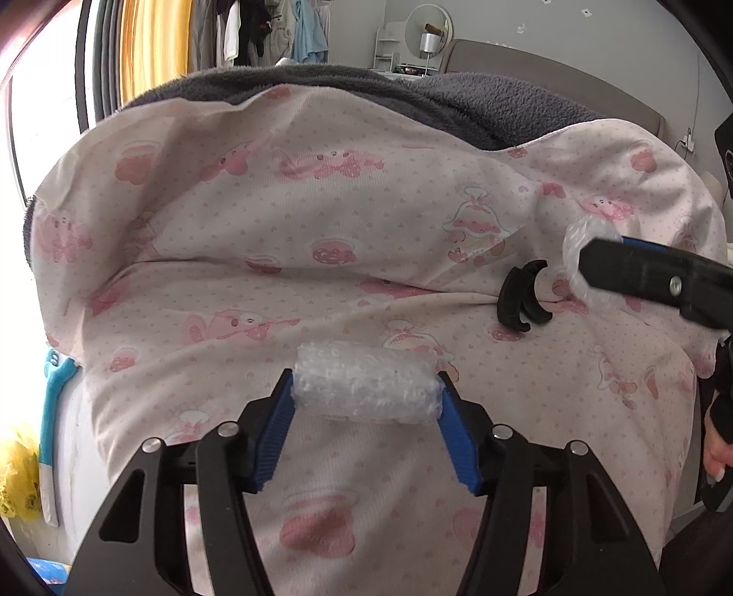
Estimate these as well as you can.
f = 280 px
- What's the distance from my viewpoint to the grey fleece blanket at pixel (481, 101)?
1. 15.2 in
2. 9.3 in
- 2.
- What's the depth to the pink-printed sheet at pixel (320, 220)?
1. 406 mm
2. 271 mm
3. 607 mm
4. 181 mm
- 4.
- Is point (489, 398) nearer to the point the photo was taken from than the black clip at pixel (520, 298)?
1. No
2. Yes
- 2.
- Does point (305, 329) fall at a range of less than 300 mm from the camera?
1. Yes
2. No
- 1.
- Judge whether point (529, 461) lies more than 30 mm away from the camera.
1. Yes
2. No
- 1.
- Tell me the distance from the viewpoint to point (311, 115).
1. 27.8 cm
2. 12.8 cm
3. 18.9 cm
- 3.
